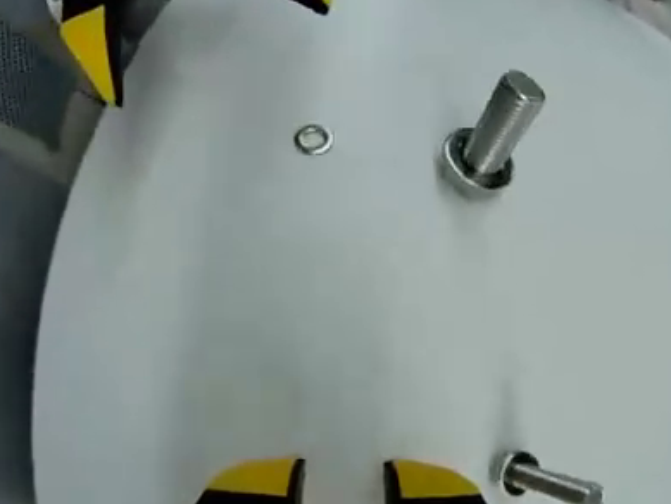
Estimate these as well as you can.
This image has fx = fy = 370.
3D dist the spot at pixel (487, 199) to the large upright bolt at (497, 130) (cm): 4.7
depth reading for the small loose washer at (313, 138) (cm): 18.5
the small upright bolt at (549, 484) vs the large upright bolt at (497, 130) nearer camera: small upright bolt
